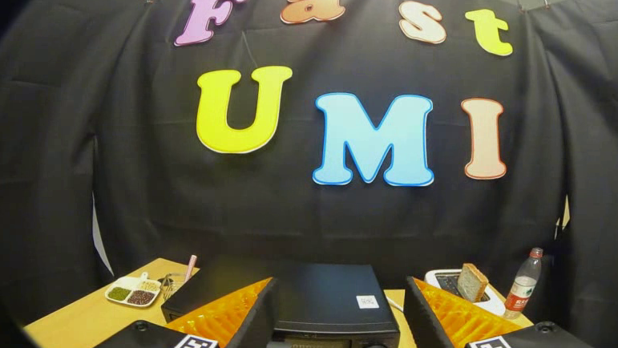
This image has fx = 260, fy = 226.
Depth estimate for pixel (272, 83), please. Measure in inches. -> 29.5 inches
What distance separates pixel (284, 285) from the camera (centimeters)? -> 39.2 centimeters
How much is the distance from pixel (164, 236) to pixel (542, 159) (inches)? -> 52.0 inches
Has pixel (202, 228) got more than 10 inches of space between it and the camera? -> Yes
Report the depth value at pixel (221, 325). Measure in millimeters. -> 87 millimeters
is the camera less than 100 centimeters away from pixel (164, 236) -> Yes
